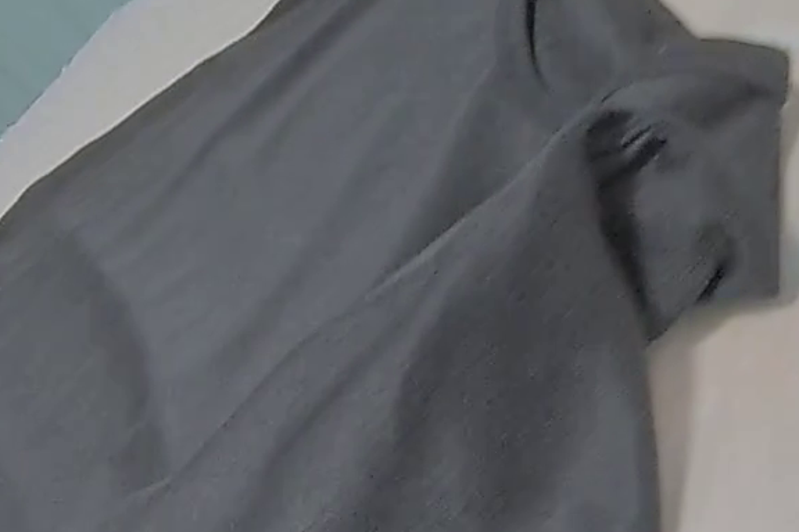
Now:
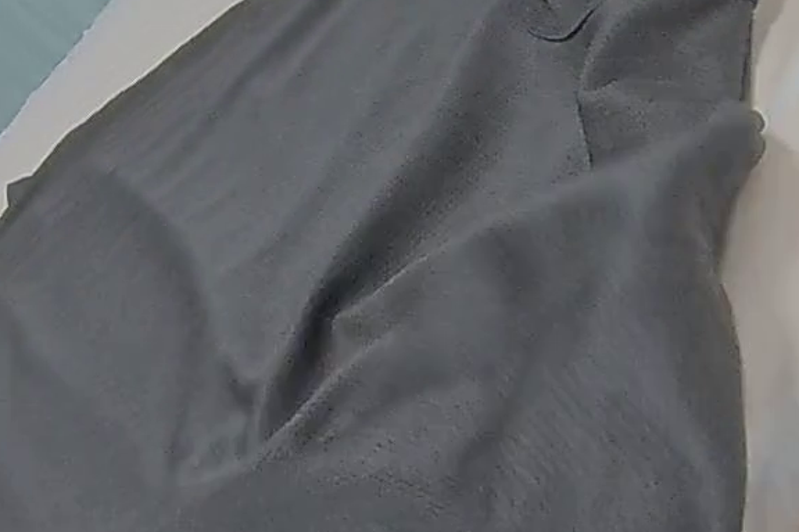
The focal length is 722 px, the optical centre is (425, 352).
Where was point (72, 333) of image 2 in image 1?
[22, 419]
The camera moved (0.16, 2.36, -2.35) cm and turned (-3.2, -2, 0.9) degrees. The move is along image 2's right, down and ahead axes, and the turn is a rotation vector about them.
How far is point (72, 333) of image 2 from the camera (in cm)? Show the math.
Match in image 1: (22, 419)
Lens distortion: too large to triangulate
Estimated depth: about 30.6 cm
